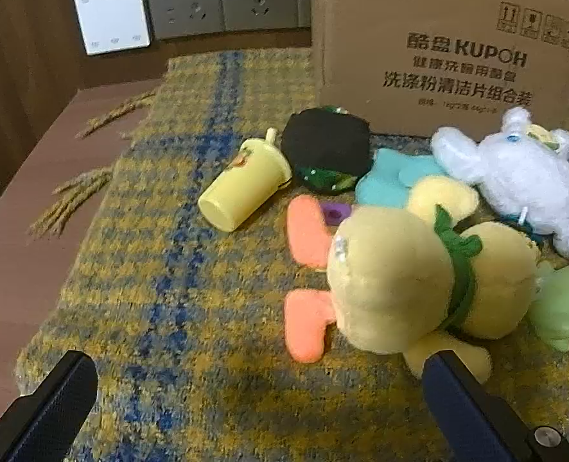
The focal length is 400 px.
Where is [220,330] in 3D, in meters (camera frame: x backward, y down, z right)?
(-0.201, 0.052, -0.033)

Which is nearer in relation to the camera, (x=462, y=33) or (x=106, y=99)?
(x=462, y=33)

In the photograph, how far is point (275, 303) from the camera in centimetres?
21.2

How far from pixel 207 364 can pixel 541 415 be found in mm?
176

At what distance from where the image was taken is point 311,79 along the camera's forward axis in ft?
1.340

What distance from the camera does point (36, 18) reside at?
0.379 meters

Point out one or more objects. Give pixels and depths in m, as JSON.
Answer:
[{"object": "yellow toy cup", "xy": [242, 190], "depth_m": 0.242}, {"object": "black round toy", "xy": [327, 143], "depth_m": 0.241}, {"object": "teal toy", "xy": [393, 178], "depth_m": 0.251}, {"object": "wooden table", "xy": [0, 256], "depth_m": 0.257}, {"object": "white plush", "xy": [520, 185], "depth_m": 0.208}, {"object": "yellow plush duck", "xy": [418, 282], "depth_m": 0.156}]

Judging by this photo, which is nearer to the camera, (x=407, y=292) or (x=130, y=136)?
(x=407, y=292)

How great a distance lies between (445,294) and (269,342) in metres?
0.090

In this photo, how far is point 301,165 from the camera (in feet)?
0.816

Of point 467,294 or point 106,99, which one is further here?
point 106,99

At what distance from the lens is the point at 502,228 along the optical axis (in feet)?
0.584

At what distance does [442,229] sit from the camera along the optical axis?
183 millimetres

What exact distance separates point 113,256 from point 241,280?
8.7 cm

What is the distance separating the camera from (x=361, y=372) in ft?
0.596

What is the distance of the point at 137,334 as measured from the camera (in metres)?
0.198

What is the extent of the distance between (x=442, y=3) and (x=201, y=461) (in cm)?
31.6

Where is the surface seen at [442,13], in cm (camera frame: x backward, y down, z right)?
(-23.9, -15.8, 11.6)
